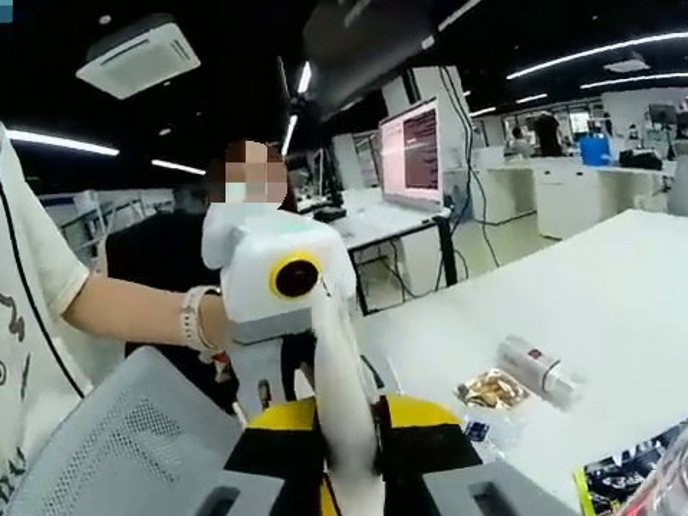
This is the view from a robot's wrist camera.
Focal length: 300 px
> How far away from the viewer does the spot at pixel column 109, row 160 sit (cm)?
348.5 cm
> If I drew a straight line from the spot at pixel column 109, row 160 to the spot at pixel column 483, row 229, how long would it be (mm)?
5389 mm
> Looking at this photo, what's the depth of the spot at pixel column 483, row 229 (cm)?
329.0 cm
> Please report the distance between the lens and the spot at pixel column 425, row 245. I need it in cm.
207.2 cm
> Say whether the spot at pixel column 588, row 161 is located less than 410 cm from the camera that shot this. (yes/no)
yes
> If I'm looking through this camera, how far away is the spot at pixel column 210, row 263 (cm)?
16.1 cm
